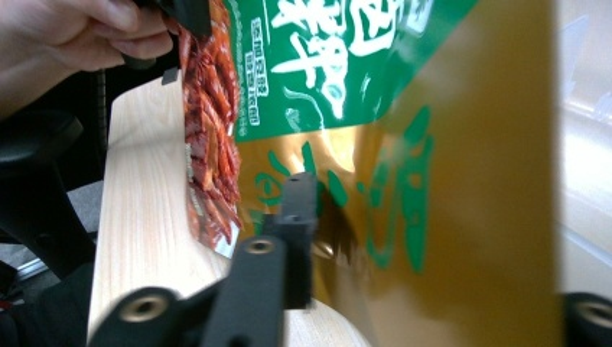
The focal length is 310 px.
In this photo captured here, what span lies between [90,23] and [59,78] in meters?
0.081

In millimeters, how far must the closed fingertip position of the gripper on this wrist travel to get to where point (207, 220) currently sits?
115

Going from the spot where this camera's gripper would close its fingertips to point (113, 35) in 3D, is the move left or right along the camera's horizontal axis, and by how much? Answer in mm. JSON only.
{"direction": "left", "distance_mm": 137}

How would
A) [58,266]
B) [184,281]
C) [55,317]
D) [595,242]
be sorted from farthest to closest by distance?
[58,266] → [55,317] → [184,281] → [595,242]

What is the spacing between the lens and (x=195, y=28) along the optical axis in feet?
0.463

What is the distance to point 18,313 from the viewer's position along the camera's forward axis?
0.312 meters

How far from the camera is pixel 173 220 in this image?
241 millimetres

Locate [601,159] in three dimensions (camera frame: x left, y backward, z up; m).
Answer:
(-0.175, -0.185, 0.008)

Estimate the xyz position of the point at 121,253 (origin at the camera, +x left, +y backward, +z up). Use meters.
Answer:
(0.135, -0.230, -0.059)

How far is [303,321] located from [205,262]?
0.080 m

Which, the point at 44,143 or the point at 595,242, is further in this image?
the point at 44,143

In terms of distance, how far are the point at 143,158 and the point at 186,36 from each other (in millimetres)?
200

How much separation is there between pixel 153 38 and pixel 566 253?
27.9cm

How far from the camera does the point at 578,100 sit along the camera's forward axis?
0.213m

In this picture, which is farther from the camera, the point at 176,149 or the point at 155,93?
the point at 155,93

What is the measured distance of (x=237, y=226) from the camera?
17.7 centimetres

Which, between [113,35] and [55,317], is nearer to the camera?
[113,35]

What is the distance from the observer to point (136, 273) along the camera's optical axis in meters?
0.212

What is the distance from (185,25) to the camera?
14.4 centimetres

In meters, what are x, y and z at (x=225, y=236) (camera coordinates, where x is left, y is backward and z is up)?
(0.048, -0.189, -0.038)

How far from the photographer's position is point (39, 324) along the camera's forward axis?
0.968ft

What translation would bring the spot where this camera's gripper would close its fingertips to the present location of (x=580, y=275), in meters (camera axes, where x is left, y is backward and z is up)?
(-0.119, -0.033, -0.041)

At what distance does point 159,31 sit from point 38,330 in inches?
11.63

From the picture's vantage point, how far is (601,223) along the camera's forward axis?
0.523ft

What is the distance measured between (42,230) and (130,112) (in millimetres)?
178

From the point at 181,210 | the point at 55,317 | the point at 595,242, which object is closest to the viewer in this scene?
the point at 595,242

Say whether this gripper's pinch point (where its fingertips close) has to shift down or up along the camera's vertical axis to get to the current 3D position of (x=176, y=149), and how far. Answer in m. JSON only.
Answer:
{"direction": "up", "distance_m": 0.030}
